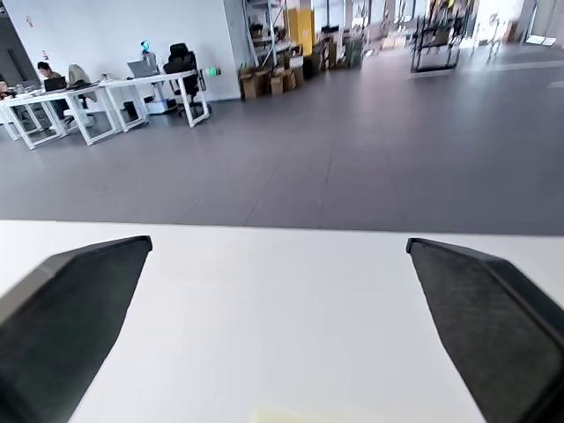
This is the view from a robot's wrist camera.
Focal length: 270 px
distance camera point (252, 330)
Answer in m.
0.260

Work out how far point (299, 312) is from the camera's viewpoint. Answer in m.
0.272

How far back from the lens is point (303, 384) (m)?
0.214

Estimate the camera's range to point (234, 384). Answer in m.
0.220

